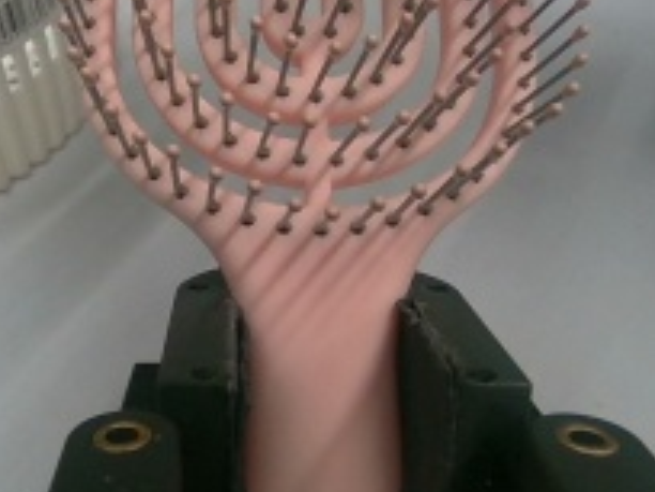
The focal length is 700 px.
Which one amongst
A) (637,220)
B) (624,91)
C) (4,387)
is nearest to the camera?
(4,387)

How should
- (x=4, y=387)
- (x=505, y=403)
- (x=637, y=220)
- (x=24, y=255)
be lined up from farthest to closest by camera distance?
(x=637, y=220) > (x=24, y=255) > (x=4, y=387) > (x=505, y=403)

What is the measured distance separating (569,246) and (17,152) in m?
0.16

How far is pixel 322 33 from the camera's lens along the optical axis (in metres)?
0.09

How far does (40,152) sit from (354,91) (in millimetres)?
148

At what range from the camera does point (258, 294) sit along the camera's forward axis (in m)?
0.09

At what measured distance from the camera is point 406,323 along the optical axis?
9.2 centimetres

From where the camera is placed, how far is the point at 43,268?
7.36 inches

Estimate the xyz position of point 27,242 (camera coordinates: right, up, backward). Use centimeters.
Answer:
(-8.6, 0.1, -19.2)

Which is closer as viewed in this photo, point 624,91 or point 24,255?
point 24,255

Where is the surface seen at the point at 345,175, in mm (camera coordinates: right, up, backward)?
(2, 9, -88)

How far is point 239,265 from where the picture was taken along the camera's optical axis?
0.09 m

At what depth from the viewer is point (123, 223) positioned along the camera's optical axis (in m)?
0.20

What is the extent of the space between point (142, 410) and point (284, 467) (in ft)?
0.07

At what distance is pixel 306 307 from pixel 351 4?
0.04 m

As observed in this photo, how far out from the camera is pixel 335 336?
0.09 meters

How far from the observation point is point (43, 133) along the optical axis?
0.656 ft

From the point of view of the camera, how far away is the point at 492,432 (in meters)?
0.08

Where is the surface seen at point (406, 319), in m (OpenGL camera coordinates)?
(0.010, -0.010, -0.092)

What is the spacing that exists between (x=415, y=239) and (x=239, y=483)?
3.8 centimetres

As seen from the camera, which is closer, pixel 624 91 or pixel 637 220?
pixel 637 220

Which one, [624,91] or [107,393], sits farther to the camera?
[624,91]
